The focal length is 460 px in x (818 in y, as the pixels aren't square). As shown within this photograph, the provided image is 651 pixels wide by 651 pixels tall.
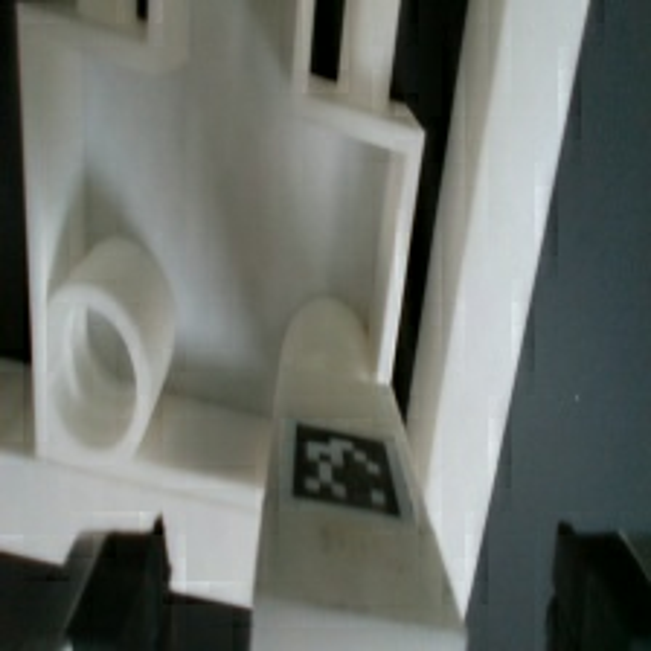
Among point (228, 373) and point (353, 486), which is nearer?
point (353, 486)

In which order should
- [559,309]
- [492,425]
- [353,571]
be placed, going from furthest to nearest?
[559,309]
[492,425]
[353,571]

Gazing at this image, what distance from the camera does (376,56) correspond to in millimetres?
142

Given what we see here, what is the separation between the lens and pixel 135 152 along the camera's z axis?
0.478 feet

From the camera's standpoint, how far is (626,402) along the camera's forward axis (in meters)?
0.172

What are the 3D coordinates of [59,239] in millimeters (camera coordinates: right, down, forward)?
(-81, -14, 139)

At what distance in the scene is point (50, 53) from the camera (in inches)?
5.10

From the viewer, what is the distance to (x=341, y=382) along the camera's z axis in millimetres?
124

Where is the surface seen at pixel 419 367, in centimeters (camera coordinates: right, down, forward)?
(3.1, 0.9, 15.9)

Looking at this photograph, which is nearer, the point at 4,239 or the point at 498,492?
the point at 4,239

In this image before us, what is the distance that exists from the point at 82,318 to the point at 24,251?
23 mm

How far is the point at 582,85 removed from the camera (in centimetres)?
14.7

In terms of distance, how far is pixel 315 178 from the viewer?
0.490 feet

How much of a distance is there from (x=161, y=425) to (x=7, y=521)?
48 millimetres

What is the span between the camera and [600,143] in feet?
0.495

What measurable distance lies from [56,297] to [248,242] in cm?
5.6

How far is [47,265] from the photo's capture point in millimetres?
134

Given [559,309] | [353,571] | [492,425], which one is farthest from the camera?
[559,309]

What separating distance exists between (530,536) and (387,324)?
3.62 inches

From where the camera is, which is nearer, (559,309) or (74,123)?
(74,123)

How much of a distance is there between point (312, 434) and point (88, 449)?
80 mm

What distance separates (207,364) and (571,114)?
5.12 inches

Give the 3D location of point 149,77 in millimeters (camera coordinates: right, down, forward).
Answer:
(-55, -42, 141)
